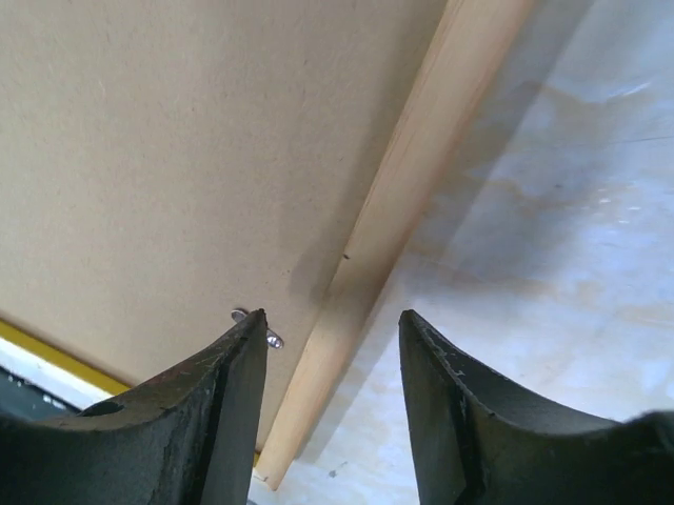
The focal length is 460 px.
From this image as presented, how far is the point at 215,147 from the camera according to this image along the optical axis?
15.2 centimetres

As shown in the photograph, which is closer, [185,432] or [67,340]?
[185,432]

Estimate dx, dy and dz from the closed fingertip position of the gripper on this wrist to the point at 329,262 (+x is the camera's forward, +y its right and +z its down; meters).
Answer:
(0.014, -0.002, -0.018)

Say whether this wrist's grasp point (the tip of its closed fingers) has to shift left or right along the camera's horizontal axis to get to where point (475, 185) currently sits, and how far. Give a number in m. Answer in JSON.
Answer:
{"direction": "right", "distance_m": 0.041}

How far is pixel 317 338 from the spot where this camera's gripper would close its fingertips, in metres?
0.021

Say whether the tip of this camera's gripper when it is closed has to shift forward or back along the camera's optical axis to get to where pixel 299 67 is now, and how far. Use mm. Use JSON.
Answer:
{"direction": "back", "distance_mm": 22}

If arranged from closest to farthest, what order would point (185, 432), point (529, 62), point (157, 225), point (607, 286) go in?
point (185, 432)
point (529, 62)
point (607, 286)
point (157, 225)

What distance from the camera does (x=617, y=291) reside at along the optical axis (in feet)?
0.438

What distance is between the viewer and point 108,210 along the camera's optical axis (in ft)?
0.607

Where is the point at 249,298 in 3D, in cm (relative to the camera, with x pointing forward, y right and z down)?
(18.9, -3.6, 1.9)

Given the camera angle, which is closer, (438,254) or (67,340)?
(438,254)

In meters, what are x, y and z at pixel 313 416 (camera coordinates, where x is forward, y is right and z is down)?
(0.197, -0.010, 0.071)

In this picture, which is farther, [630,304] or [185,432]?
[630,304]

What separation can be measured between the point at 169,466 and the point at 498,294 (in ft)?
0.381

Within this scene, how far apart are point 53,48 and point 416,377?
15.1 cm

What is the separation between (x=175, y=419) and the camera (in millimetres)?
65

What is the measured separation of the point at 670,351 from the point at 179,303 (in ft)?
0.617

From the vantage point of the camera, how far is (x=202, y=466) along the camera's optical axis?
7.6 cm

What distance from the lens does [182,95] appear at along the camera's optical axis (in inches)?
5.68

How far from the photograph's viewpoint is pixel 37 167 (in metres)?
0.182

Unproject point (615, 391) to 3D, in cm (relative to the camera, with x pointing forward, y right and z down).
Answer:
(15.4, 9.7, 4.8)

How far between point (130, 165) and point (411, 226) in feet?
0.348

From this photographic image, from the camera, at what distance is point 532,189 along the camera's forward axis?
125 millimetres

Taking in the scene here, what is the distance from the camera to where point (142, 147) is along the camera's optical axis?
160mm

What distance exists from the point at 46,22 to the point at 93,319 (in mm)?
148

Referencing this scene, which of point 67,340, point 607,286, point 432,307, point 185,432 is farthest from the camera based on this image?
point 67,340

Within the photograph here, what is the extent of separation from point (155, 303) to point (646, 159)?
7.72 inches
